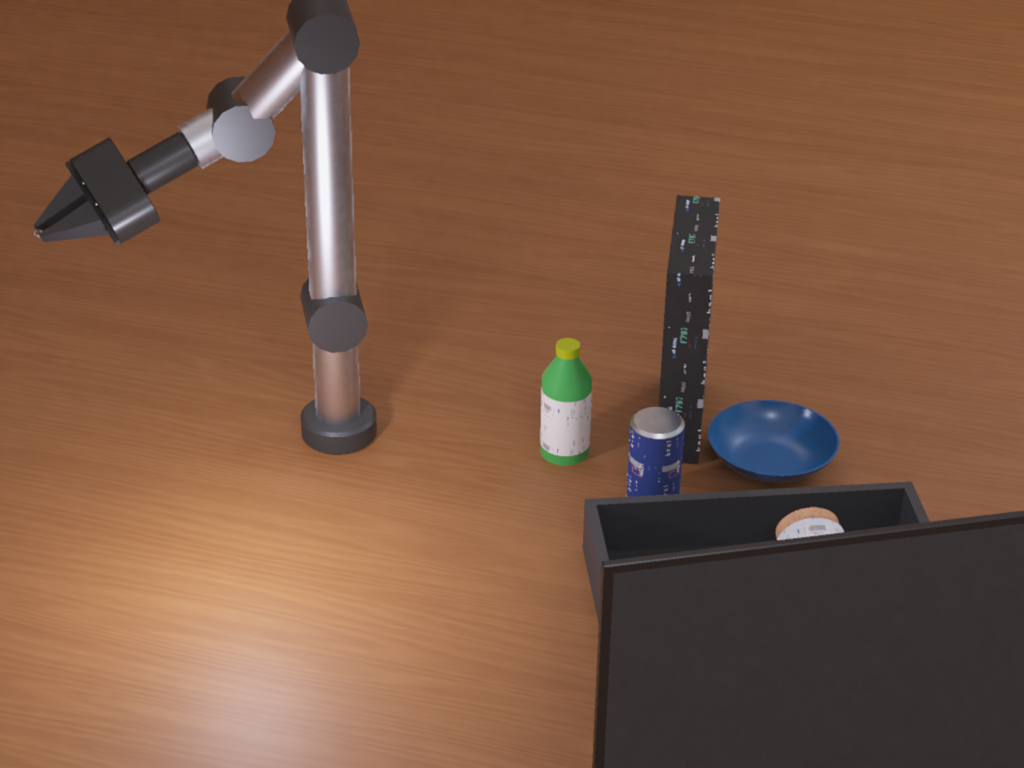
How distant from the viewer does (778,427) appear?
2646 mm

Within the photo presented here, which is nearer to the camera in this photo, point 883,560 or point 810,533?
point 883,560

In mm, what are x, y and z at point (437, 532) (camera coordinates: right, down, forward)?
(-91, 182, 2475)

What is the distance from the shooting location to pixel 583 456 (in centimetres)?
259.8

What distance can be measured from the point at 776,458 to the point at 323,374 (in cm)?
59.1

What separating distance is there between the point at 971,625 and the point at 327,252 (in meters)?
0.970

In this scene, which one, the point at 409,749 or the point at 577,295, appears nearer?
the point at 409,749

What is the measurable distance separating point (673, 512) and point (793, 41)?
1525 mm

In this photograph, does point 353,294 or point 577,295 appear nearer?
point 353,294

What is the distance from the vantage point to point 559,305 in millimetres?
2918

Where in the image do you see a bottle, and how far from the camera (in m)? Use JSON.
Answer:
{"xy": [566, 406], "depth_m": 2.542}

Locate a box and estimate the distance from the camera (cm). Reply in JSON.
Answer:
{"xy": [689, 315], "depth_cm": 247.5}

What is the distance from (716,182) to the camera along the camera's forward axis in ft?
10.614

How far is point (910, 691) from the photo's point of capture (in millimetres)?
1872

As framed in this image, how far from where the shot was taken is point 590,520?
2.376m

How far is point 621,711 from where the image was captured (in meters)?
1.811

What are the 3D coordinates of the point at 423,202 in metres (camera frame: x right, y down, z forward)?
(-0.139, -0.285, 3.169)

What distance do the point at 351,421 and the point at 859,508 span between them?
656 mm

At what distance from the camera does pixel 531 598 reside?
2373mm
